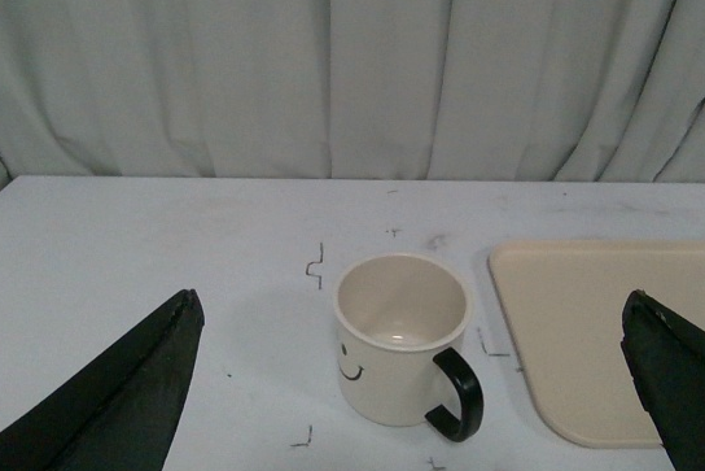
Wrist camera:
**Looking at the wrist camera feed, what's the up/down separation between the mug at (397, 352) and the gripper's pointing line?
(A) up: 17.2 cm
(B) down: 17.2 cm**
B

**How far forward is the mug at (397, 352), measured from the fingertips along where the gripper points?
(A) 9.0 cm
(B) 5.7 cm
(C) 14.1 cm
(D) 22.1 cm**
C

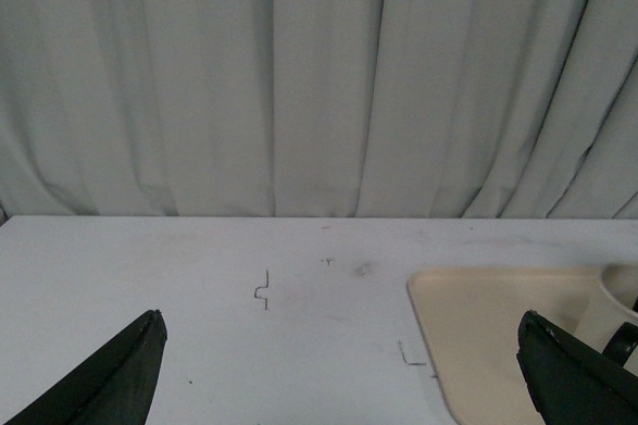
**How far forward is the mug at (626, 286), measured from the fingertips along where the gripper points?
(A) 106.0 cm
(B) 24.3 cm
(C) 50.7 cm
(D) 11.6 cm**
B

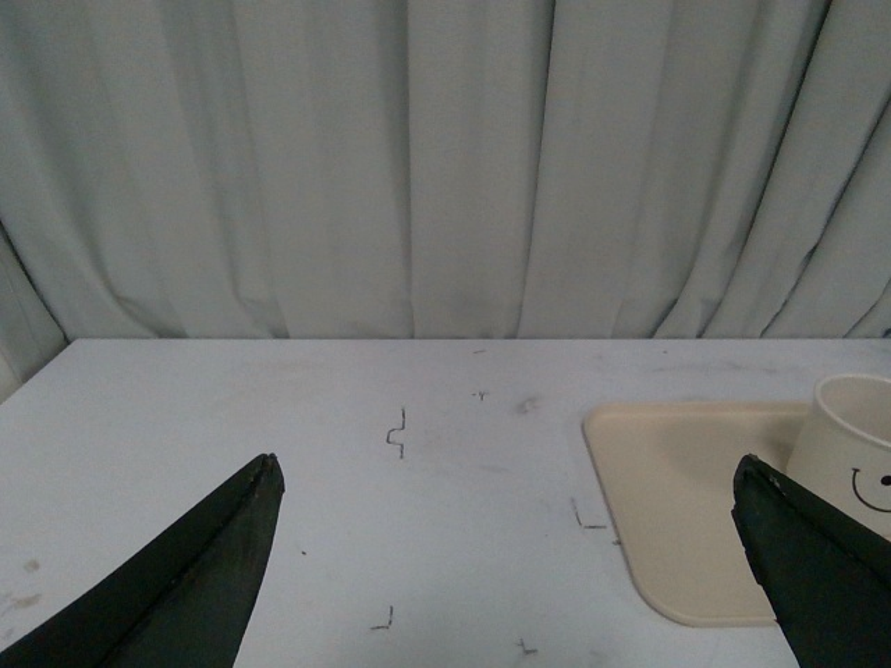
**How far forward is the mug at (851, 437), measured from the fingertips along where the gripper points?
(A) 11.3 cm
(B) 19.9 cm**
B

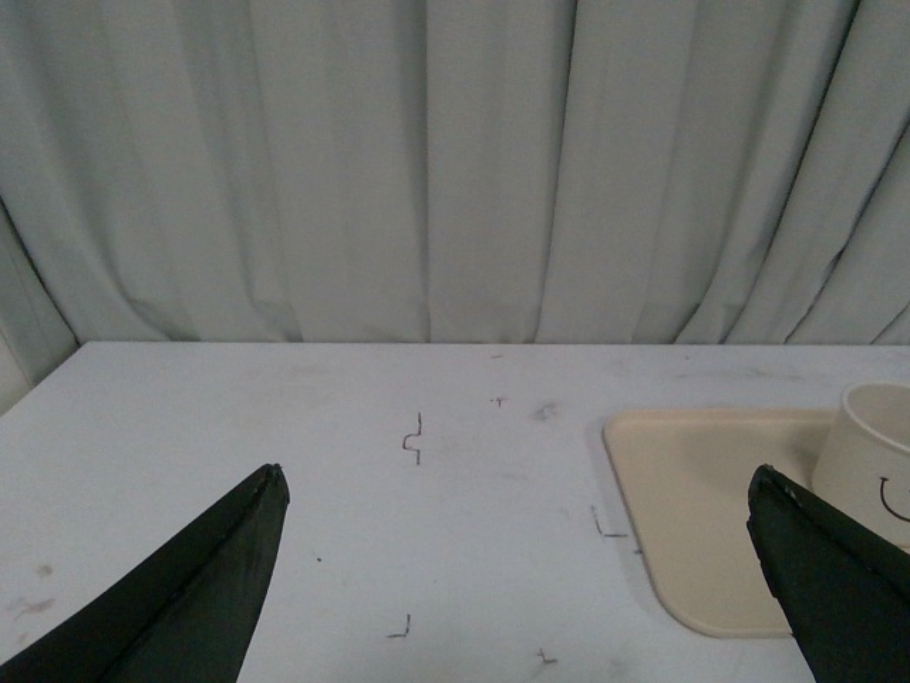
**How far forward is the plate at (698, 485), measured from the fingertips along where the gripper points?
(A) 52.5 cm
(B) 26.1 cm
(C) 105.6 cm
(D) 212.6 cm**
B

